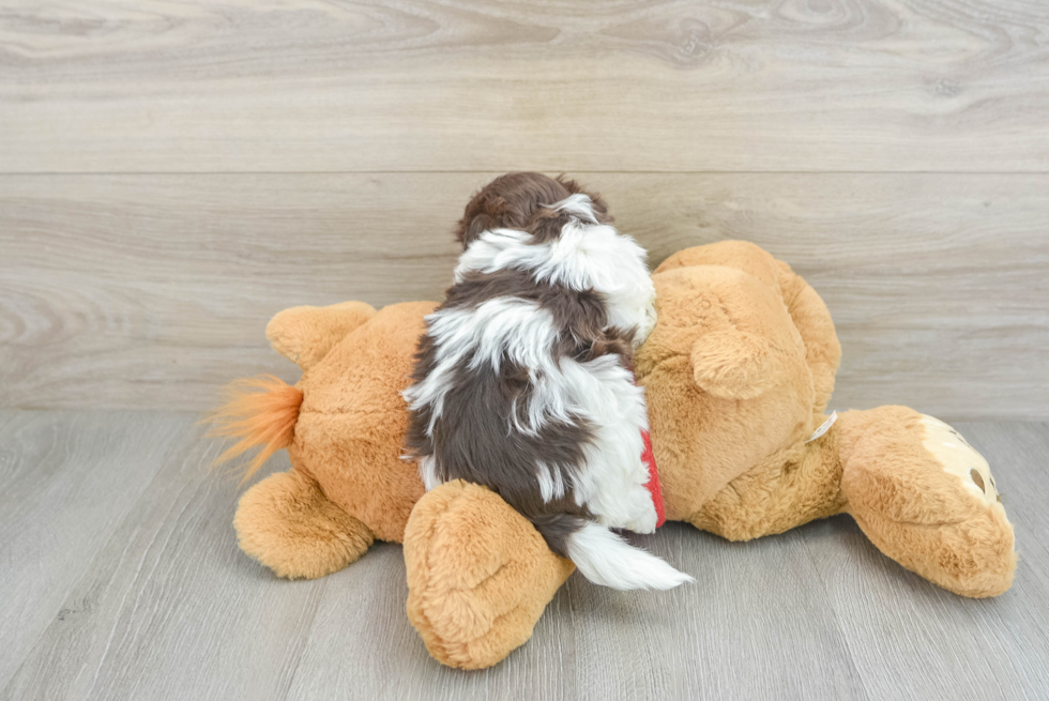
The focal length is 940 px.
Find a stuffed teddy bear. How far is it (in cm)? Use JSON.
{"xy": [701, 440], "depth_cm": 64.0}
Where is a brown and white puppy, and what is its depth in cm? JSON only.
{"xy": [543, 375], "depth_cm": 58.0}
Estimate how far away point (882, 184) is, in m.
0.768
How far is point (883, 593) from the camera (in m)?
0.658
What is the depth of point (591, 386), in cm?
58.6
